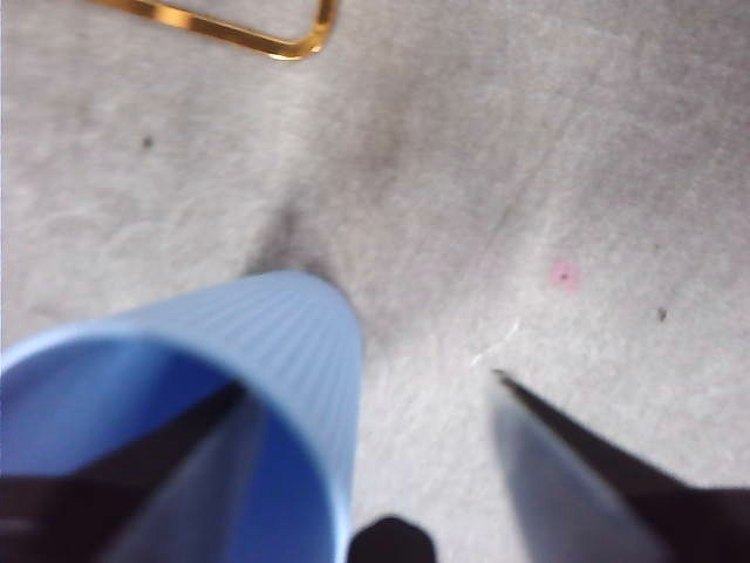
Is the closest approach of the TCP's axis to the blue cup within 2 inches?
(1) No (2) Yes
(1) No
